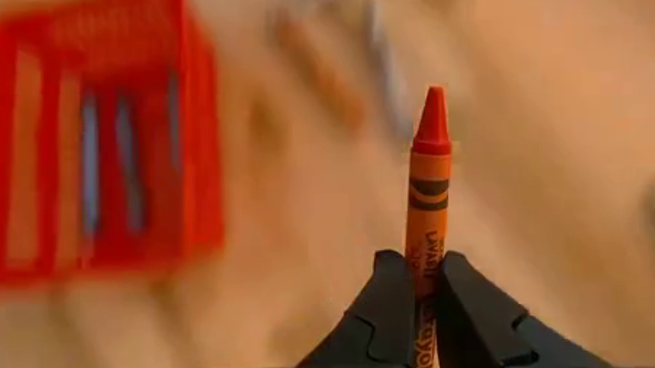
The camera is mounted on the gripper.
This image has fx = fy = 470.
> Estimate, in the real 3D scene, the distance from the orange crayon at (424, 186) to the spot at (171, 367). [centimetres]
It comes to 23.2 cm.
> Guess how far the orange crayon at (424, 186) is from the lens. [centimetres]
Approximately 8.9 cm.
> What is the Euclidean distance between the spot at (654, 6) and the spot at (614, 125) in centimetres?
They're about 7.1 cm apart.
